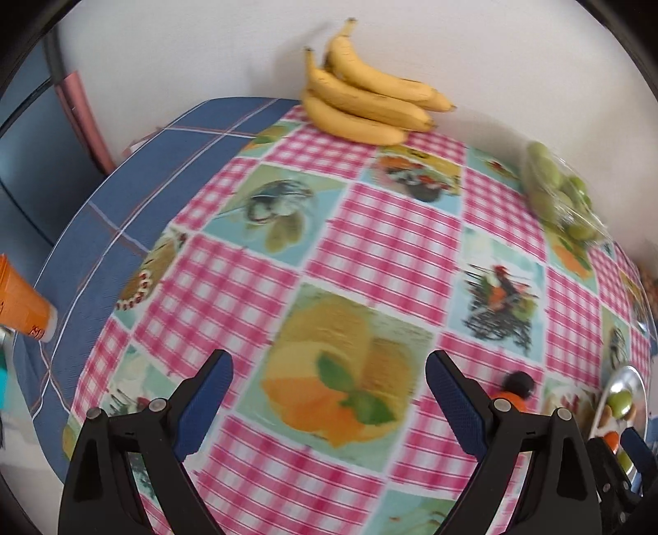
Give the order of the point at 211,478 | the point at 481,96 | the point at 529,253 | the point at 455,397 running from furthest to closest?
the point at 481,96 > the point at 529,253 > the point at 211,478 > the point at 455,397

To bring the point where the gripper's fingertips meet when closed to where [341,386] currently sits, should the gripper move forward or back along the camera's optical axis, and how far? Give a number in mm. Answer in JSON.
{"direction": "forward", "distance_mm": 38}

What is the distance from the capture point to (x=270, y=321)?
0.191 metres

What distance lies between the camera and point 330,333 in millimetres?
187

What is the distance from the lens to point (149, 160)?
0.318m

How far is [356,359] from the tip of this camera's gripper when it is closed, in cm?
5.6

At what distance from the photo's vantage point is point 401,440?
0.148 metres

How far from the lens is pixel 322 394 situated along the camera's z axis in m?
0.166

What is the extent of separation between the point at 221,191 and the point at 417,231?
22.0 centimetres

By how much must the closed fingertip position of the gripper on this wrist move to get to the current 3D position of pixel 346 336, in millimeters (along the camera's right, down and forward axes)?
(14, 5, 55)

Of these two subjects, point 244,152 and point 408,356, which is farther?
point 244,152

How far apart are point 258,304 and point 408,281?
126 millimetres

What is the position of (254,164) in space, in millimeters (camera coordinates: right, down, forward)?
(-92, -148, 282)

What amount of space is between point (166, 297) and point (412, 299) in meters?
0.219

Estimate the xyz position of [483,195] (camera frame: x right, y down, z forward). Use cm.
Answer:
(19.7, -11.1, 26.1)

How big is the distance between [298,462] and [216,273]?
0.170 meters

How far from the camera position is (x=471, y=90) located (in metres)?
0.252

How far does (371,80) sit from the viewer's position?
245mm

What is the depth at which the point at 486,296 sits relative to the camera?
0.652 feet

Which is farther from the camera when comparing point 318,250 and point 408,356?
point 318,250

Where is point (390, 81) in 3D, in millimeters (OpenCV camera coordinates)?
(81, -261, 243)

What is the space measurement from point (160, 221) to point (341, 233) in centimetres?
21.3

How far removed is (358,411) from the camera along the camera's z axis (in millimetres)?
160

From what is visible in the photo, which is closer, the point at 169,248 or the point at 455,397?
the point at 455,397

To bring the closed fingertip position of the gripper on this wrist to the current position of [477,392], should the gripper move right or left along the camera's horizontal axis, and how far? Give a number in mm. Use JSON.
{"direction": "right", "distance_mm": 55}

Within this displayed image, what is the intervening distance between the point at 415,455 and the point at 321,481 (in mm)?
69

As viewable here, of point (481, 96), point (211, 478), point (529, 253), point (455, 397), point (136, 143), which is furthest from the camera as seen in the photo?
point (136, 143)
